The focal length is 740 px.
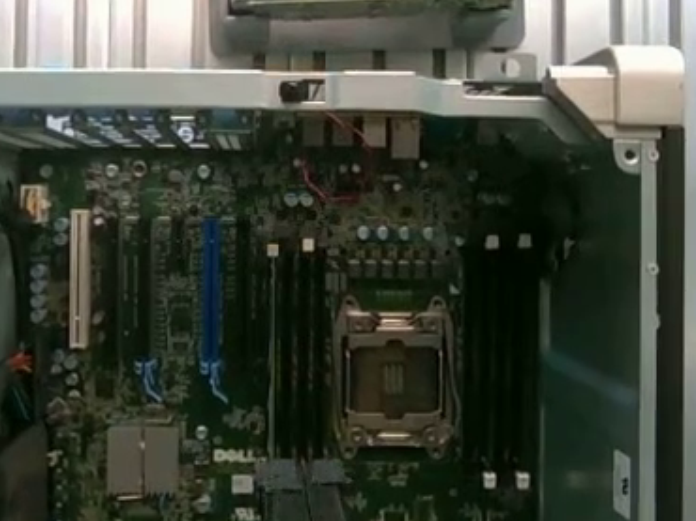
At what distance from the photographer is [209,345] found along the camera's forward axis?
1.520ft

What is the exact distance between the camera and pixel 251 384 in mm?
474

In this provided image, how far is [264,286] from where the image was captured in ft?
1.543

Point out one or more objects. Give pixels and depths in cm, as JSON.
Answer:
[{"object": "motherboard", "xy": [284, 315], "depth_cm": 47.2}]

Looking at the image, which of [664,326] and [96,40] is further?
[96,40]

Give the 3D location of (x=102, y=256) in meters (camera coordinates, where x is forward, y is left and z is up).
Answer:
(0.456, 0.156, 0.002)

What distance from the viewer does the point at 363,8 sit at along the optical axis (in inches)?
16.94

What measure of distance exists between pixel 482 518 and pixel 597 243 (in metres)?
0.199

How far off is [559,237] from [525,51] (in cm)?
13.4

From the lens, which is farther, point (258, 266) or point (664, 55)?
point (258, 266)

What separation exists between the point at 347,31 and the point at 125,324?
238 millimetres

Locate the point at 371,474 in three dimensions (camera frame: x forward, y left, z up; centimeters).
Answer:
(48.6, -1.4, -13.6)

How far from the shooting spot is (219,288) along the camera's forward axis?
0.465m

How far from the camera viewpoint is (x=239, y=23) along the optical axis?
17.75 inches

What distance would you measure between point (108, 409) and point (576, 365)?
0.284m

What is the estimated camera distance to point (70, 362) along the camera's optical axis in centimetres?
45.4

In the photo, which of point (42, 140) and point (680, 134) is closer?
point (680, 134)

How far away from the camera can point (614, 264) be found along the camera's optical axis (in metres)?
0.391
